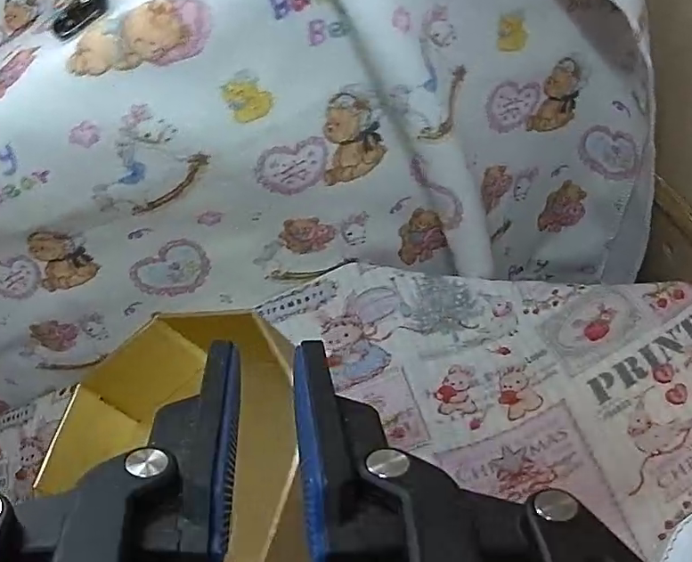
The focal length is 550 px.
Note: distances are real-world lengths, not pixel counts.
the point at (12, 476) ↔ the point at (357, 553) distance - 0.25 m
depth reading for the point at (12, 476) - 0.24 m
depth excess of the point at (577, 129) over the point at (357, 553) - 0.17 m
